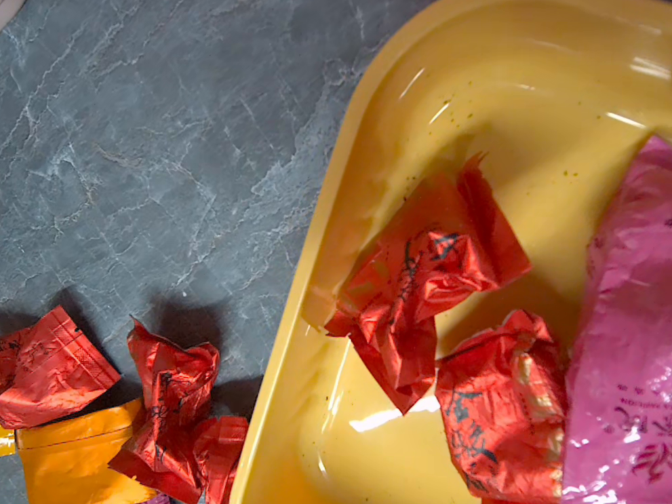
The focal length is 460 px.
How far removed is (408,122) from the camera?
0.620ft

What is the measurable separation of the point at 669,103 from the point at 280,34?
15.6 centimetres

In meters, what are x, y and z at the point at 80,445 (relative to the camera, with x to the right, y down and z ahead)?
(-0.154, 0.109, 0.265)

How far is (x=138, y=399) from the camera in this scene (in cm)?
26.9

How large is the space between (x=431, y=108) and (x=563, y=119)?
0.168 ft

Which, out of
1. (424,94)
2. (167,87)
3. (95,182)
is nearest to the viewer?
(424,94)

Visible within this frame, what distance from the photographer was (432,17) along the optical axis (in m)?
0.14

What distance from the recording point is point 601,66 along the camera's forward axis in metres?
0.16

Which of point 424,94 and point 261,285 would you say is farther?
point 261,285

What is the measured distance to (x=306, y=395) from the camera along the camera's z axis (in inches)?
8.63

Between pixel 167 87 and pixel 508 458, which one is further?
pixel 167 87

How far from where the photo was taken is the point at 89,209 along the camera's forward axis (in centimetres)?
26.1

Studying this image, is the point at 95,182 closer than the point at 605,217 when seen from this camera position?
No

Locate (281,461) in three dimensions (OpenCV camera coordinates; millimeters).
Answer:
(-27, 99, 222)

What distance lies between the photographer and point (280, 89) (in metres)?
0.22

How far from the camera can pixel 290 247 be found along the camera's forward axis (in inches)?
9.15

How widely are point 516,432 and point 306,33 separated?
0.587 ft

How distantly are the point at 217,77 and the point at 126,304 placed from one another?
0.435 feet

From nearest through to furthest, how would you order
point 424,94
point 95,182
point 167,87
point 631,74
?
point 631,74 → point 424,94 → point 167,87 → point 95,182

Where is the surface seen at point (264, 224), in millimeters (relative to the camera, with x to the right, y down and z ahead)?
(-37, -12, 234)

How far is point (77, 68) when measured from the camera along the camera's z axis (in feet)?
0.81

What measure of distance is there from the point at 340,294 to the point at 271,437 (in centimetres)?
6.7

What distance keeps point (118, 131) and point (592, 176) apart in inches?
8.96
